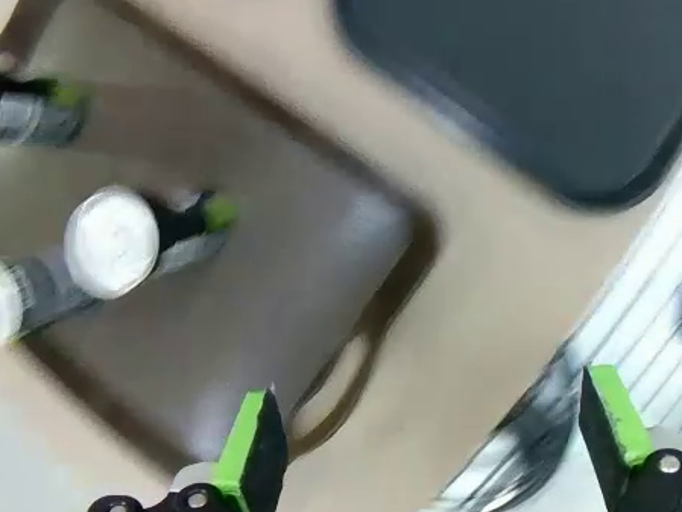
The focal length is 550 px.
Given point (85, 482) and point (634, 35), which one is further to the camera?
point (85, 482)

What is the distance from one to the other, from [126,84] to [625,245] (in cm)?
38.0

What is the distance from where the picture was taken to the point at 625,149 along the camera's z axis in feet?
1.093

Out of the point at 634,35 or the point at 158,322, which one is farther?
the point at 158,322

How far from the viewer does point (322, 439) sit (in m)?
0.379

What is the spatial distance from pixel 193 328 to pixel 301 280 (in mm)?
92

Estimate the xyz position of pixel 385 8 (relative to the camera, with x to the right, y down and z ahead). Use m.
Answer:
(0.027, -0.166, 0.342)

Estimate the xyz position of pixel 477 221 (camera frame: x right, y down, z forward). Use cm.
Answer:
(9.1, -2.3, 35.8)

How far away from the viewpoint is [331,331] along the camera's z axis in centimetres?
38.2

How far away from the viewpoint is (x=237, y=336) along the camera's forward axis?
393mm

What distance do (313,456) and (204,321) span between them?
13.2 centimetres

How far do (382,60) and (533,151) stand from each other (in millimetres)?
118

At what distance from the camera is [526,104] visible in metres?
0.339

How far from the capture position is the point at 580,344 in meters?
0.496

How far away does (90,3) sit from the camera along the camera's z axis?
1.223 ft

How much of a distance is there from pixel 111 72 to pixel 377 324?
0.273m

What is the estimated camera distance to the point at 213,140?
37.4cm

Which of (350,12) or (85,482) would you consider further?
(85,482)

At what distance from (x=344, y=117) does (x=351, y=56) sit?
0.042 m

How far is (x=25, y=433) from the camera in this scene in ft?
1.462

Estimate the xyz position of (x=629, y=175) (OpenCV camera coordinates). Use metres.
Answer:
(0.196, -0.055, 0.335)
